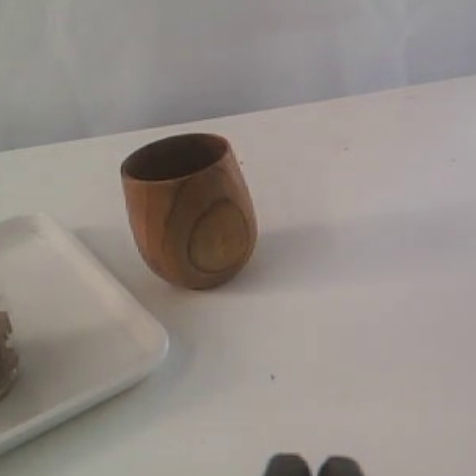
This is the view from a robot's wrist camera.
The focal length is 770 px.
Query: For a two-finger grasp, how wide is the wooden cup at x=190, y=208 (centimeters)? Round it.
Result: Around 8 cm
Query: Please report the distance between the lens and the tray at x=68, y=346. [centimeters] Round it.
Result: Around 47 cm
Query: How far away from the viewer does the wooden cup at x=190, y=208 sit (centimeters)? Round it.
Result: Around 47 cm
